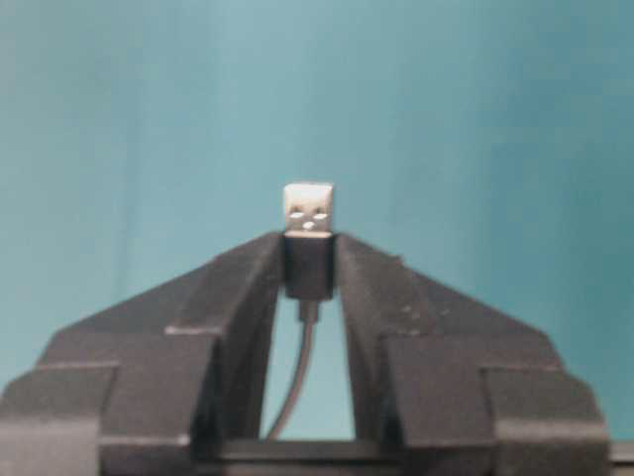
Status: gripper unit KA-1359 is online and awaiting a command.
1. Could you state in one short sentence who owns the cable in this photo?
The photo does not show who owns the cable.
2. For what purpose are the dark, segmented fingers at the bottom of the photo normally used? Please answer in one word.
Gripping
3. Camera-to-point at (491, 211) range?
313 millimeters
4. From where the camera stands, is the point at (80, 455) or the point at (384, 203) closer?
the point at (80, 455)
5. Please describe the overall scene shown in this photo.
A pair of dark, segmented gripper fingers extends from the bottom of the view and holds a small connector with a shiny metal end. A thin cable trails down from the connector between the fingers. The background is a plain, blue-green surface.
6. Tell me the distance between the camera and the point at (326, 204).
154 millimeters
7. Depth of the USB @ (307, 239) from the viewer?
153 millimeters
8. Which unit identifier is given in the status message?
Unit KA-1359
